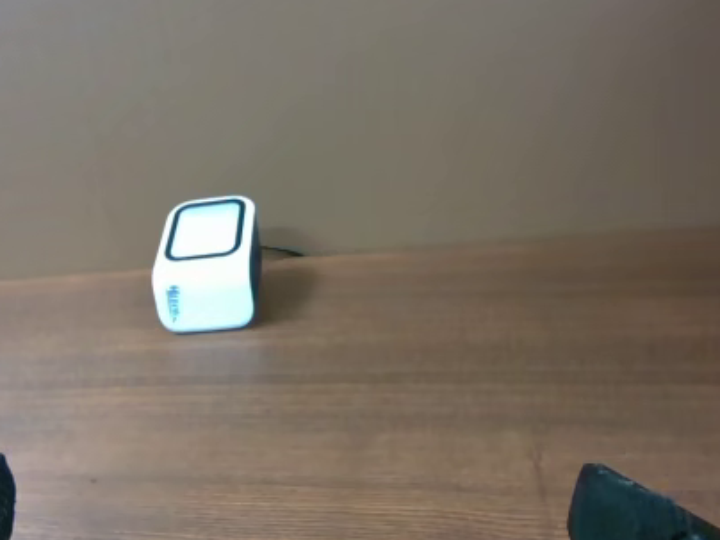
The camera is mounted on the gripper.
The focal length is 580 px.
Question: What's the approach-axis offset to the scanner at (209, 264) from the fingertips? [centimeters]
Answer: 39.1

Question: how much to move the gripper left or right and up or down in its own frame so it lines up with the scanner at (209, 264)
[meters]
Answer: 0.075 left, then 0.126 down

